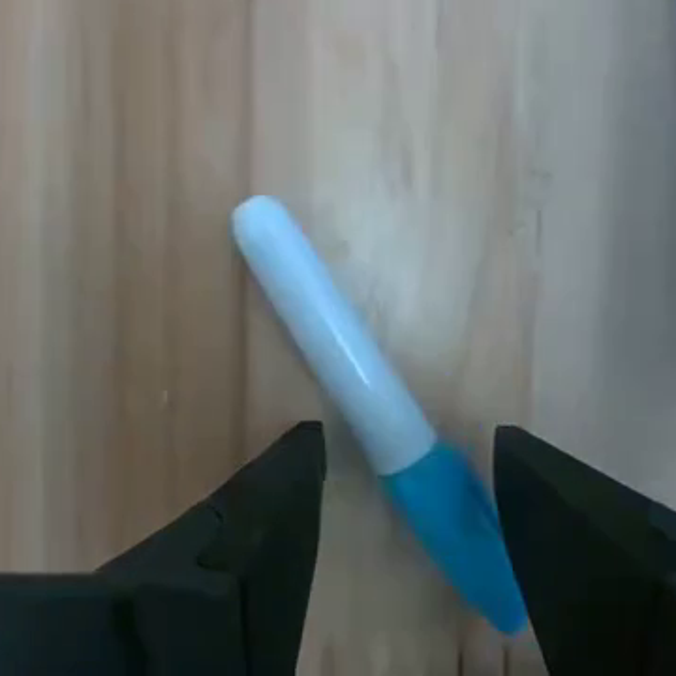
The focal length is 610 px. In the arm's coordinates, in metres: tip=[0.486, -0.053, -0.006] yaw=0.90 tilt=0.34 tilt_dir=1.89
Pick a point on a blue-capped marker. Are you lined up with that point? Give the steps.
Blue-capped marker: at (367, 406)
Going straight down, the gripper lands at: (407, 443)
Offset right in the picture ≈ -0.008 m
Offset up in the picture ≈ 0.007 m
Picture right, in the arm's axes = (cos(yaw), sin(yaw)) = (cos(0.90), sin(0.90)) = (0.622, 0.783)
Picture up, in the arm's axes = (-sin(yaw), cos(yaw)) = (-0.783, 0.622)
Move = offset right · picture right + offset up · picture up = -0.008 · (0.622, 0.783) + 0.007 · (-0.783, 0.622) = (-0.010, -0.002) m
New position = tip + move = (0.486, -0.053) + (-0.010, -0.002) = (0.476, -0.055) m
Length of the move = √((-0.010)² + (-0.002)²) = 0.010 m
Lined up (within 0.02 m)? 0.010 < 0.02, so yes
